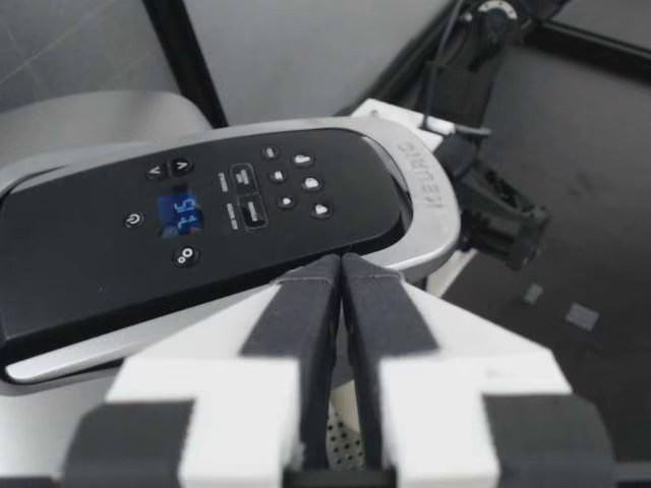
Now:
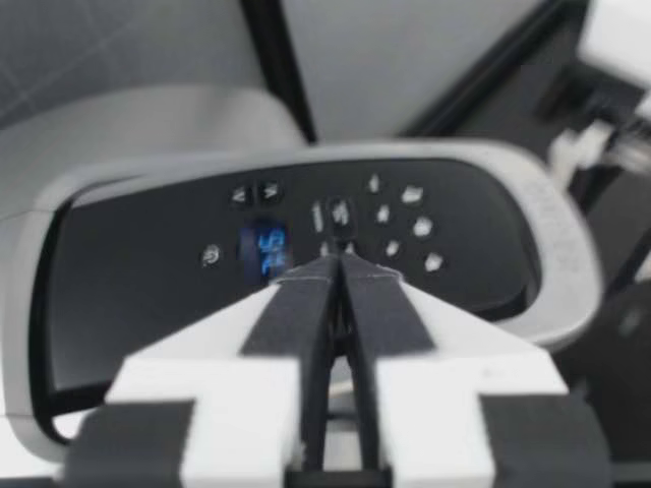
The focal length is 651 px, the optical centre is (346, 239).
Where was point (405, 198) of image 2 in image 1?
[297, 161]
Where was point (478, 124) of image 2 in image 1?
hidden
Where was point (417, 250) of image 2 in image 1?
[308, 200]
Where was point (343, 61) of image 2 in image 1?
[256, 72]
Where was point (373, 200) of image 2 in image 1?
[270, 164]
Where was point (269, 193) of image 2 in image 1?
[180, 165]
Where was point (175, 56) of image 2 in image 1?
[97, 72]
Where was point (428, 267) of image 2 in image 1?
[318, 211]
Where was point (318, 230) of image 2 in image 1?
[224, 190]
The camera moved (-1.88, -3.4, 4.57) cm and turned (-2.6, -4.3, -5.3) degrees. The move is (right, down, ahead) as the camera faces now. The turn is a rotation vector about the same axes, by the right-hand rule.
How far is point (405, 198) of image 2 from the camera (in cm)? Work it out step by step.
Same point in image 1: (297, 161)
Lens distortion: small
Corrected for the turn = (297, 161) rotated by (2.6, 4.3, 5.3) degrees = (355, 129)
Shift in y = 129 - 198 = -69 px
Pixels from centre = 129 - 239 = -110 px
Depth = (focal length * move down - pixels from centre * move ahead) / shift = (651 * (-3.4) - (-110) * 4.57) / (-69) = (-2213.4 - (-502.7)) / (-69) = -1710.7 / (-69) = 24.8 cm
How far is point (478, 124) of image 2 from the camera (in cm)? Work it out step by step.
Same point in image 1: hidden, so can't triangulate
Estimated depth ~ 65.4 cm
